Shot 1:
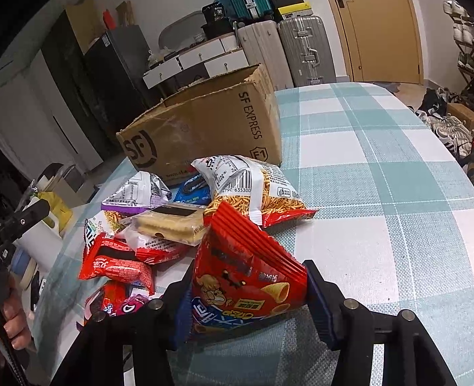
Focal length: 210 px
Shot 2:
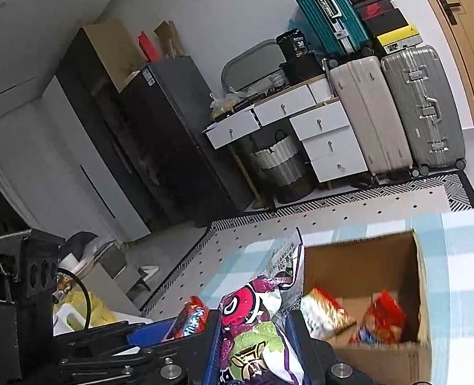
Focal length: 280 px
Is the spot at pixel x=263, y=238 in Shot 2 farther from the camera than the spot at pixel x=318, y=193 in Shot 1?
yes
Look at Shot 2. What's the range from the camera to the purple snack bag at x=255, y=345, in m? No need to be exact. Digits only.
0.08
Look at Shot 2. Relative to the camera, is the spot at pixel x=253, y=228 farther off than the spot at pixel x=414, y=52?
yes
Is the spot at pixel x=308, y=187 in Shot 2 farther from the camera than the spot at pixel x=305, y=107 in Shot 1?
yes
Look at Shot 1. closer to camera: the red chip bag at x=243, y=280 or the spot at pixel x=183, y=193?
red chip bag at x=243, y=280
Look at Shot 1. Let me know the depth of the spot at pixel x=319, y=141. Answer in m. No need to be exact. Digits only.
0.24
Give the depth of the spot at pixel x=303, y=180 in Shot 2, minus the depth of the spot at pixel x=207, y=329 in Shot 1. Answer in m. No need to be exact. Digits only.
1.84
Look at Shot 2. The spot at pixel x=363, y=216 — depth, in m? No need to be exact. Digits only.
1.34
